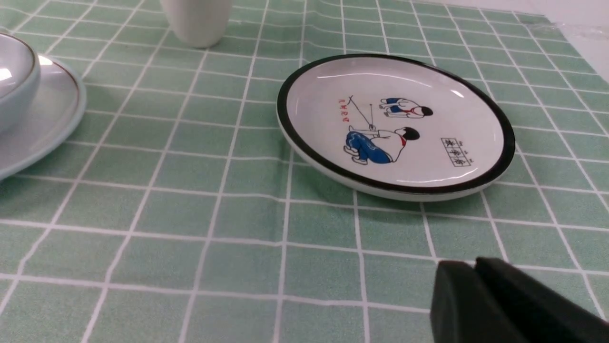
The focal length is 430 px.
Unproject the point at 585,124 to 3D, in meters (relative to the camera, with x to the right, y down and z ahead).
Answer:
(0.272, -0.052, 0.419)

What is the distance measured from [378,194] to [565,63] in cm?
37.4

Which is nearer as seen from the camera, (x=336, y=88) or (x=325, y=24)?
(x=336, y=88)

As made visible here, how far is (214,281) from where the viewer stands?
24.4 centimetres

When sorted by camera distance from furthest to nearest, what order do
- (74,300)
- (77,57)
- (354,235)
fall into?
(77,57) > (354,235) > (74,300)

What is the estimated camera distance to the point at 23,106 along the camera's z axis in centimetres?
29.4

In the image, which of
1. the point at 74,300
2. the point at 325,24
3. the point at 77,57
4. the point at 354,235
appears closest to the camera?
the point at 74,300

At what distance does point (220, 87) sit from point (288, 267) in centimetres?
19.5

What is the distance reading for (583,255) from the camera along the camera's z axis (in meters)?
0.296

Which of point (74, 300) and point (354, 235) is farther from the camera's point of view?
point (354, 235)

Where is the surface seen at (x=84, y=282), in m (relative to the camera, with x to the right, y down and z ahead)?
(-0.118, 0.057, 0.233)

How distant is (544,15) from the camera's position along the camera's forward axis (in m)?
0.631

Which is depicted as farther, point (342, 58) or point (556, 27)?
point (556, 27)

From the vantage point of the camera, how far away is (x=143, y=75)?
1.251ft

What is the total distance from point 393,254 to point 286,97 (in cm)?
15.6

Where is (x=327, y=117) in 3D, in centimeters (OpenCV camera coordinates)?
(1.8, -5.0, 36.4)

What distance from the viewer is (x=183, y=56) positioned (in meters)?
0.413

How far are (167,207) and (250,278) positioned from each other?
0.246 ft

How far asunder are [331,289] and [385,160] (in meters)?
0.125

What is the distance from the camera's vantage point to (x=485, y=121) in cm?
36.2

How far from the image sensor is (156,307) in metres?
0.229

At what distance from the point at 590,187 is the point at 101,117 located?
1.281 ft

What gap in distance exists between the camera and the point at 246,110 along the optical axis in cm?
36.5
